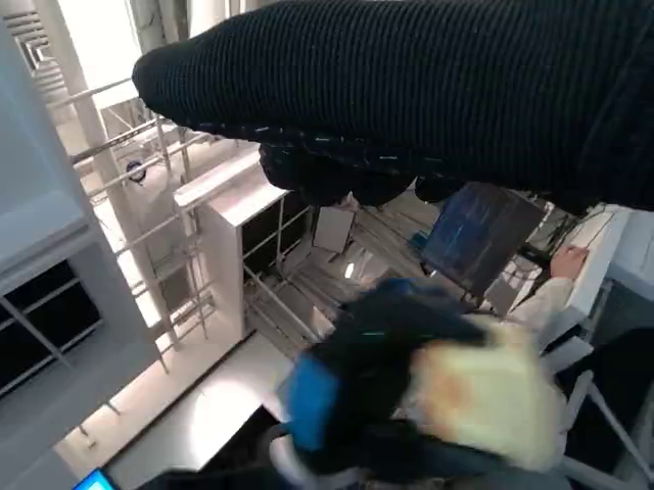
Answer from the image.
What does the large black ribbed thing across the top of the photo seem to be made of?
It seems to be made of ribbed fabric with visible stitching.
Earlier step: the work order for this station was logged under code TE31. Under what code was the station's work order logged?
The work order was logged under code TE31.
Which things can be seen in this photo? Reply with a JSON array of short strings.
["black ribbed object", "blurred pale yellow object", "metal railings", "hand", "dark rectangular panel", "bright ceiling light"]
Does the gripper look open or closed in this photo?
It can't be told for certain, because the view near the gripper is blurred and partly blocked.
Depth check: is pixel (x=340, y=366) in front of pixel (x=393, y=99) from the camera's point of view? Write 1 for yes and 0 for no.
0
